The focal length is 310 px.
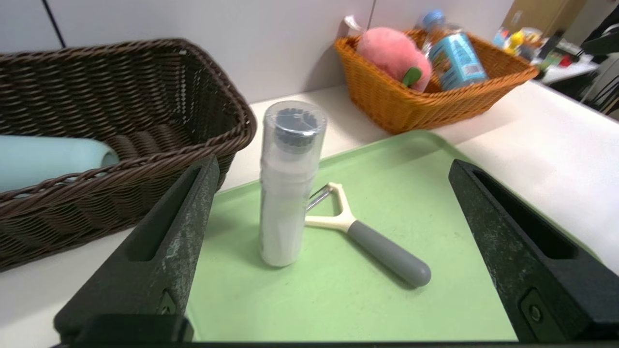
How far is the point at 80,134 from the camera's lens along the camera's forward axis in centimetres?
34.6

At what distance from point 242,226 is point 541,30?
1.711 m

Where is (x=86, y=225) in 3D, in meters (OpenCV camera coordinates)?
(-0.184, 0.041, 0.255)

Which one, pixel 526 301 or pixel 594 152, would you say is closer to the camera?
pixel 526 301

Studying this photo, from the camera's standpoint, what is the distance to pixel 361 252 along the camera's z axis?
0.303 m

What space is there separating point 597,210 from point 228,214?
1.470 ft

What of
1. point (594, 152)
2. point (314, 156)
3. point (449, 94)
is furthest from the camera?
point (594, 152)

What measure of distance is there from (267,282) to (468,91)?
0.338m

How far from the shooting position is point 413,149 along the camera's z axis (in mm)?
434

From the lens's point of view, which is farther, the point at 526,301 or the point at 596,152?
the point at 596,152

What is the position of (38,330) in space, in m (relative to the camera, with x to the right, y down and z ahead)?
(-0.196, 0.112, 0.224)

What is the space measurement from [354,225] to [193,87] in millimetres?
239

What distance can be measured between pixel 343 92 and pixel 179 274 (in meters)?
0.492

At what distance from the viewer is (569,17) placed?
139.2cm

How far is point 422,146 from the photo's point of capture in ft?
1.450

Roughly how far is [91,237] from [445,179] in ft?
1.276

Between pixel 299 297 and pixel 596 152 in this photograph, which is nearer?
pixel 299 297

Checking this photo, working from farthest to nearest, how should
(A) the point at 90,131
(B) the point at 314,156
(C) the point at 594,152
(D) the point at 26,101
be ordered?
(C) the point at 594,152 → (A) the point at 90,131 → (D) the point at 26,101 → (B) the point at 314,156

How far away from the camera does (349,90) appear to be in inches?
19.56

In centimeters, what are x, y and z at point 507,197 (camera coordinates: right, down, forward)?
(6.1, 0.7, 9.5)

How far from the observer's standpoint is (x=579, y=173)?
43.9 centimetres

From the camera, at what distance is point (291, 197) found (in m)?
0.218

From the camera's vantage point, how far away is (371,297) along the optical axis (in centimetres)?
27.1
